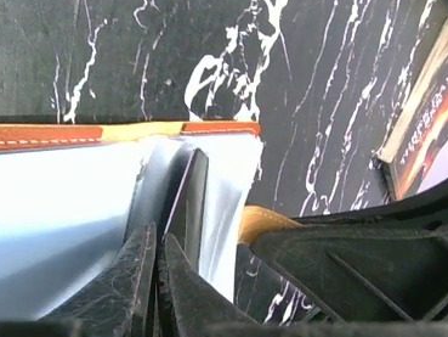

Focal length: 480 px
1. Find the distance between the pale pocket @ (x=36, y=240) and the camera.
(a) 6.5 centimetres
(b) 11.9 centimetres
b
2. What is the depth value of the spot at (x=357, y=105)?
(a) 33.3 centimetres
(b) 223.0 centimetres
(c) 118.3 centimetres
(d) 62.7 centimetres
a
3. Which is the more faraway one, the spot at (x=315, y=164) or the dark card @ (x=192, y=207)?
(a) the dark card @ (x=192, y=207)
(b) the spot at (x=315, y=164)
b
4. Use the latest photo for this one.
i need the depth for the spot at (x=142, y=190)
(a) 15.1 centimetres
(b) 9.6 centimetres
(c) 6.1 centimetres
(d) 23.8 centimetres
a
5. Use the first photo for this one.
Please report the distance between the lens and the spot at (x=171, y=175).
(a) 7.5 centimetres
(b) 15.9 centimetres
b
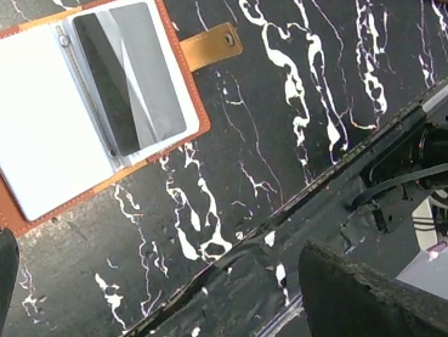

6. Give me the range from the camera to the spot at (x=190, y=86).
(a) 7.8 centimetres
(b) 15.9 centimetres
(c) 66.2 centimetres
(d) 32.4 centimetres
d
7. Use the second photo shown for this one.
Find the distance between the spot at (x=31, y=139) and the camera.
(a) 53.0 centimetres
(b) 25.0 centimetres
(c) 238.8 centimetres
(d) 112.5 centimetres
b
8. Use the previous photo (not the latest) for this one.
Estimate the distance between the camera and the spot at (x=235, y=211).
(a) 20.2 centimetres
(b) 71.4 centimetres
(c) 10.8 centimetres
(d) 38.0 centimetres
a
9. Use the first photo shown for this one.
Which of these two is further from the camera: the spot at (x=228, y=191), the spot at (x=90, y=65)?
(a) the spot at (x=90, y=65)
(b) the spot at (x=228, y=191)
b
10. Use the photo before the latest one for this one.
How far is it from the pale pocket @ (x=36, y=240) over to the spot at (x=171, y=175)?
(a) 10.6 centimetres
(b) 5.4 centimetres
b
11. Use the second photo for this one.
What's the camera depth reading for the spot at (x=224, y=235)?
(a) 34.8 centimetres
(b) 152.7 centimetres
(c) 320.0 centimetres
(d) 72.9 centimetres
a
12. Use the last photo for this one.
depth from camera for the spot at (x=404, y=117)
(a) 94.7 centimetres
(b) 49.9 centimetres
b
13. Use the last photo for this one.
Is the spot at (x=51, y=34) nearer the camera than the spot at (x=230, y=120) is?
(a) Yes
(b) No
a
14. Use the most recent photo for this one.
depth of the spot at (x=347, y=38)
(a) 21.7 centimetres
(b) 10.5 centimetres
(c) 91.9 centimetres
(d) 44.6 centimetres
d
